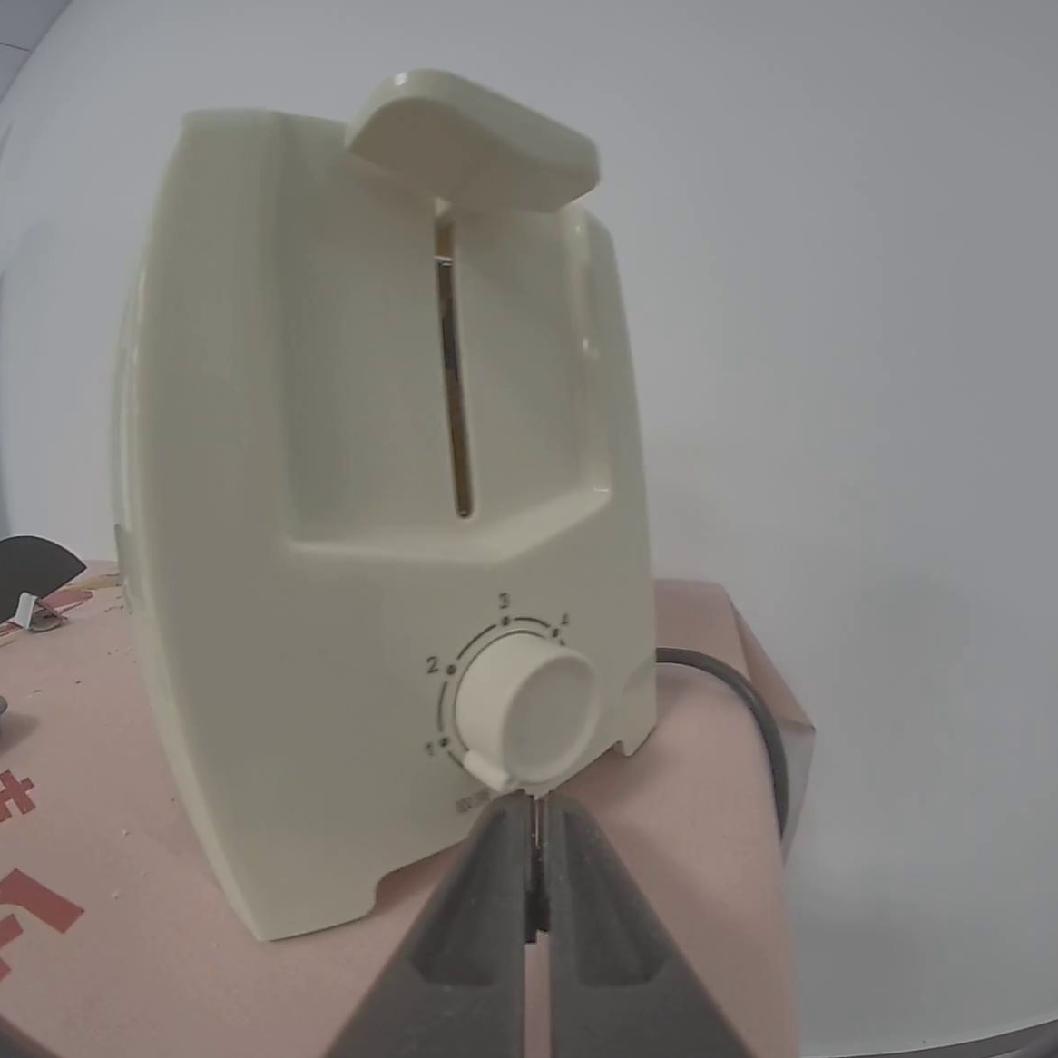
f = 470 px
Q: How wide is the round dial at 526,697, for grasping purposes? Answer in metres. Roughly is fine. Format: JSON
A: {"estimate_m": 0.03}
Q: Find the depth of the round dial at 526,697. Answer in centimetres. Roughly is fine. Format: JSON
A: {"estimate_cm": 9}
